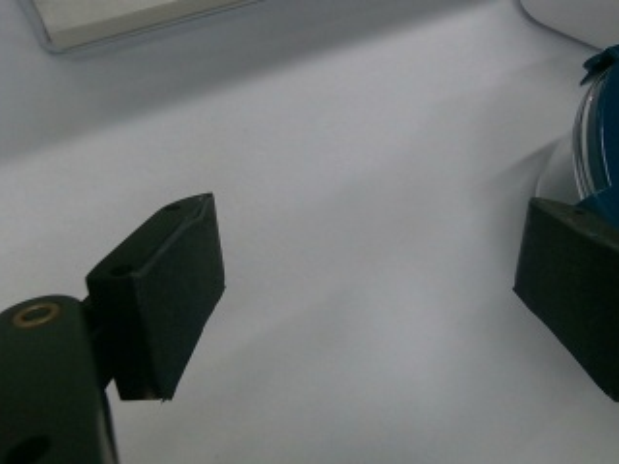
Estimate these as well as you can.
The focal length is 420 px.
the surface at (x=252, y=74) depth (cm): 22
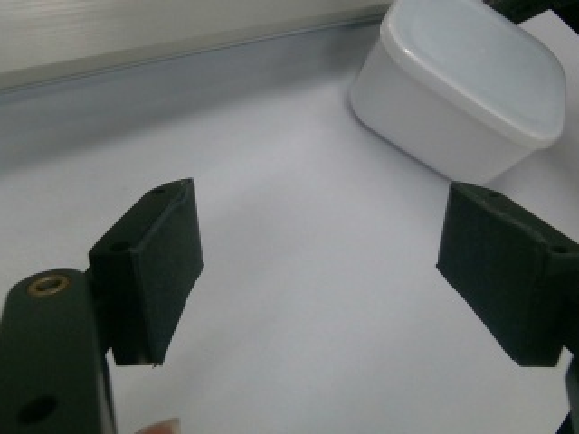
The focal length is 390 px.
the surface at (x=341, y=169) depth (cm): 24
